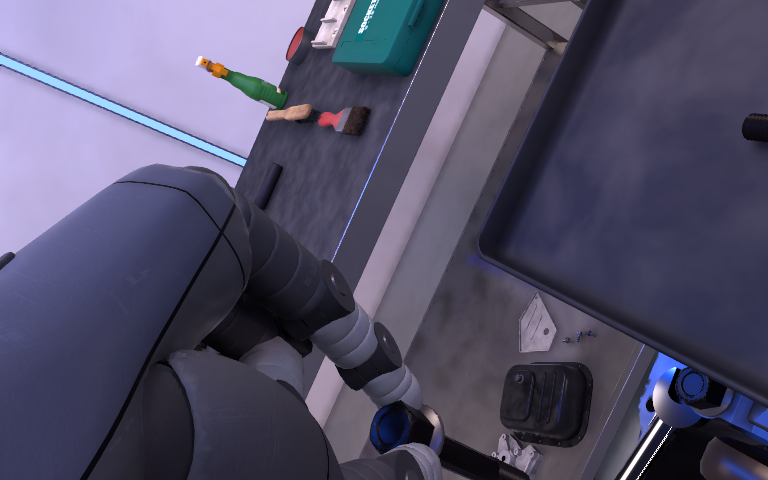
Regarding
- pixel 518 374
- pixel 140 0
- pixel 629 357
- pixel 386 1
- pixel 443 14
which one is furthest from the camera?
pixel 140 0

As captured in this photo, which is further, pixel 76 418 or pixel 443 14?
pixel 443 14

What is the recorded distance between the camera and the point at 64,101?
202.1 cm

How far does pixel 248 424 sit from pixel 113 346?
22 mm

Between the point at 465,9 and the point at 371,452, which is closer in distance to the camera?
the point at 465,9

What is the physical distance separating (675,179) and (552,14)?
7.169 feet

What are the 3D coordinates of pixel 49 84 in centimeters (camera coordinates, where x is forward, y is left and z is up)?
(198.5, 97.0, 45.1)

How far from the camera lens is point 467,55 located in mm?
2493

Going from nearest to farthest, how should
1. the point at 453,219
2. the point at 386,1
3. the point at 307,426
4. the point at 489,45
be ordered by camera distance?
1. the point at 307,426
2. the point at 386,1
3. the point at 453,219
4. the point at 489,45

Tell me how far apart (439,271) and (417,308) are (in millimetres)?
153

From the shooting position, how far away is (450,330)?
6.505 ft

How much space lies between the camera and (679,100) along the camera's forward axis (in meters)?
0.29

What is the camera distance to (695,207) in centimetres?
26.5

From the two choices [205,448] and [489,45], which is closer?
[205,448]

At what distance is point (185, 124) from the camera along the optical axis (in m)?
2.17

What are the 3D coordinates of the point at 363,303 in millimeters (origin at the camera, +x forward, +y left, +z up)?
(2575, 77, -239)

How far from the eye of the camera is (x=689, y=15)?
30.0 cm

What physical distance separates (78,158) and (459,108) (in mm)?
1311

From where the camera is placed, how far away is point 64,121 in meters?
2.03

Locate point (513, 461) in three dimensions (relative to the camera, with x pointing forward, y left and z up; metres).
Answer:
(1.562, -0.296, -0.505)

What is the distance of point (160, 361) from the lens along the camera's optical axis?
10.4 centimetres

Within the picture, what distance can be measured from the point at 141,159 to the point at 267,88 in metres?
0.71

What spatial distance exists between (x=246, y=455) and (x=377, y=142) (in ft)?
3.41
